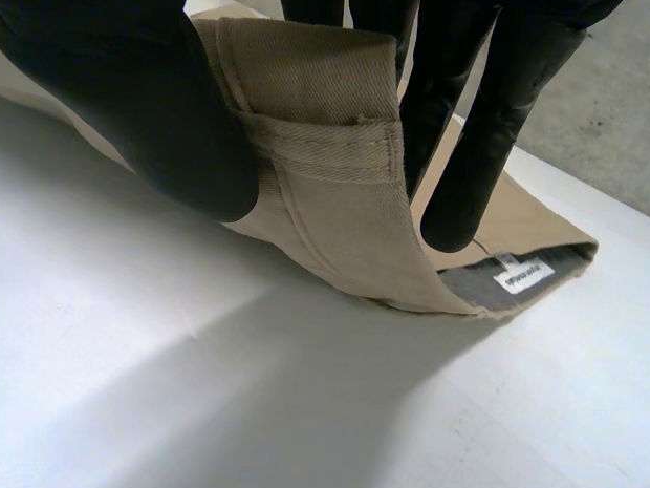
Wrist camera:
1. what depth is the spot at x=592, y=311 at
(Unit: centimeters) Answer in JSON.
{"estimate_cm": 29.5}
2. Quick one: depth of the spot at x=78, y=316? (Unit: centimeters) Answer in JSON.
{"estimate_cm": 16.0}
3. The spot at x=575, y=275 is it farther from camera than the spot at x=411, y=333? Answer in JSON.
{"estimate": true}
